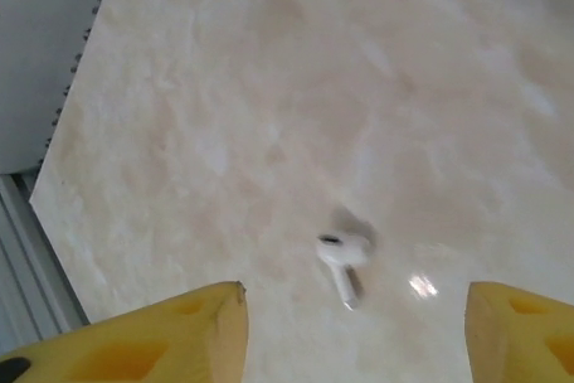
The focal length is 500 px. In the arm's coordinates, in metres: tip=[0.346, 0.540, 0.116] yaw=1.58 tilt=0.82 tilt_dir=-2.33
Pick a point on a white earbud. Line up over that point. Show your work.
White earbud: at (344, 251)
Going straight down, the gripper lands at: (526, 238)
Error right in the picture ≈ -0.073 m
Error up in the picture ≈ -0.010 m
Picture right, in the arm's axes = (cos(yaw), sin(yaw)) = (cos(1.58), sin(1.58)) = (-0.009, 1.000)
Picture up, in the arm's axes = (-sin(yaw), cos(yaw)) = (-1.000, -0.009)
Move = error right × picture right + error up × picture up = -0.073 × (-0.009, 1.000) + (-0.010) × (-1.000, -0.009) = (0.011, -0.073) m
Target = tip + move = (0.346, 0.540) + (0.011, -0.073) = (0.357, 0.467) m
Length of the move = √(0.011² + (-0.073)²) = 0.074 m
Already lined up (within 0.02 m)? 0.074 ≥ 0.02, so no
